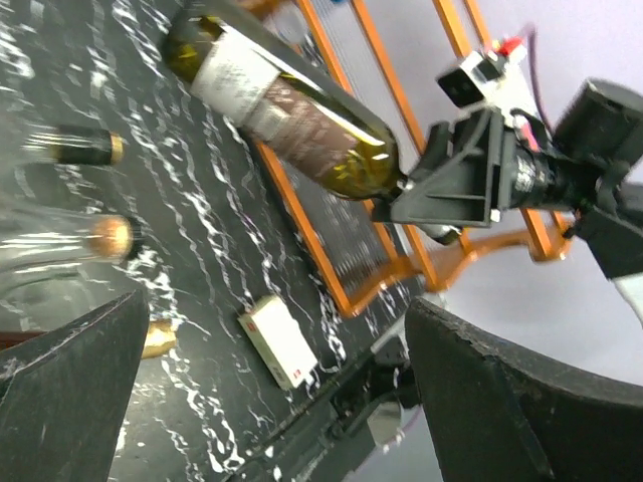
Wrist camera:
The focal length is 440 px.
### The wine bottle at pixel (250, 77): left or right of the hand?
left

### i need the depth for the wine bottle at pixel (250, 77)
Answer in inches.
12.2 inches

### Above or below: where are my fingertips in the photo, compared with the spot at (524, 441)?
above

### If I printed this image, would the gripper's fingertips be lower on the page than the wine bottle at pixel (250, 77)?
yes

